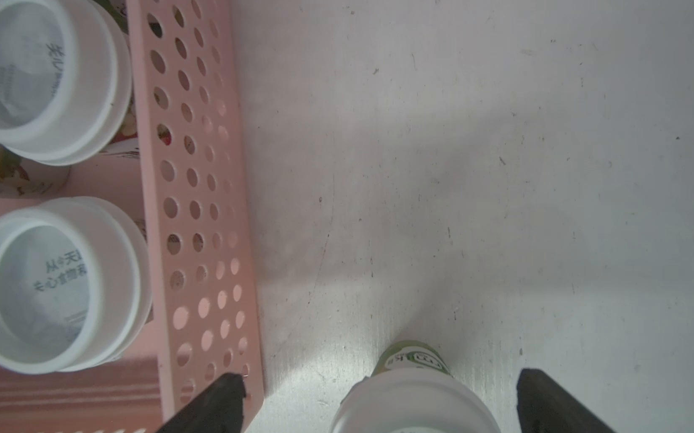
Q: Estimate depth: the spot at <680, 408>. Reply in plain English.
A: The distance from the camera to the spot at <680, 408> is 6 inches.
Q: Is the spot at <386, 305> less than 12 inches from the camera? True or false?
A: True.
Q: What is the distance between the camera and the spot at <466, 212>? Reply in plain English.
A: The spot at <466, 212> is at a depth of 7 inches.
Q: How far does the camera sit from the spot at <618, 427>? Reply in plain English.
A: The spot at <618, 427> sits 6 inches from the camera.
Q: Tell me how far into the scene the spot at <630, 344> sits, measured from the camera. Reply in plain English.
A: Looking through the camera, the spot at <630, 344> is about 6 inches away.
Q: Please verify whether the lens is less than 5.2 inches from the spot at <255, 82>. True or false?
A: False.
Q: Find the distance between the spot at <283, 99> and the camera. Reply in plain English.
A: In this image, the depth of the spot at <283, 99> is roughly 7 inches.
